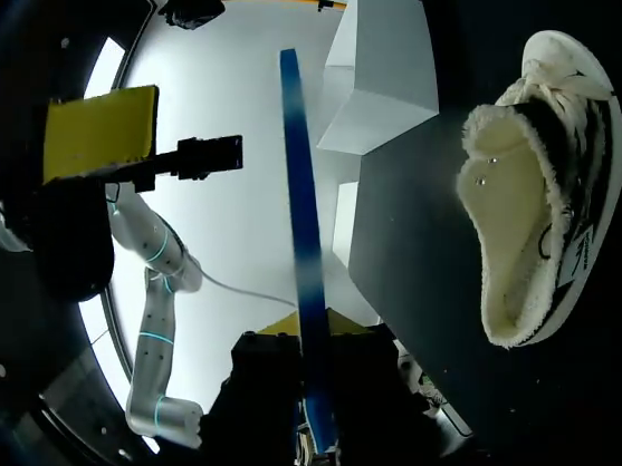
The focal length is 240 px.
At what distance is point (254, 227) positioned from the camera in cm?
149.2

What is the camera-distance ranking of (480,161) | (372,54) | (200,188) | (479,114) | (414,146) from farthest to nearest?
(200,188)
(414,146)
(372,54)
(480,161)
(479,114)

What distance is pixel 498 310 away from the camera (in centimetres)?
14.0

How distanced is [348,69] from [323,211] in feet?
3.316

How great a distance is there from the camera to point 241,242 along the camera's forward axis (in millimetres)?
1500

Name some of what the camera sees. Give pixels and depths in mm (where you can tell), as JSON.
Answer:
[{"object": "shoe", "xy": [539, 185]}, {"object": "insole", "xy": [302, 242], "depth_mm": 81}]

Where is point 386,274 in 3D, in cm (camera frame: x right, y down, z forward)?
(15.3, 8.5, 45.4)

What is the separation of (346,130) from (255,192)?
43.07 inches

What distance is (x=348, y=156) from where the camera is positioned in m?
1.455

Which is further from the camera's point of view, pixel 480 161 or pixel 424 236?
pixel 424 236

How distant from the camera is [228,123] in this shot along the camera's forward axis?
4.448ft

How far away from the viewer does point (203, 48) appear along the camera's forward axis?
1.214m

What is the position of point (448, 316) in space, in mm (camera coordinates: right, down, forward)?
(177, 109, 253)

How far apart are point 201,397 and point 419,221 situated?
2.261 meters

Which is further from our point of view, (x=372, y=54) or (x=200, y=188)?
(x=200, y=188)

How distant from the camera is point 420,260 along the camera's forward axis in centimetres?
33.9

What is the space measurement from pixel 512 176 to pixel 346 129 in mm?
377

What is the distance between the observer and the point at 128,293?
4.288 feet
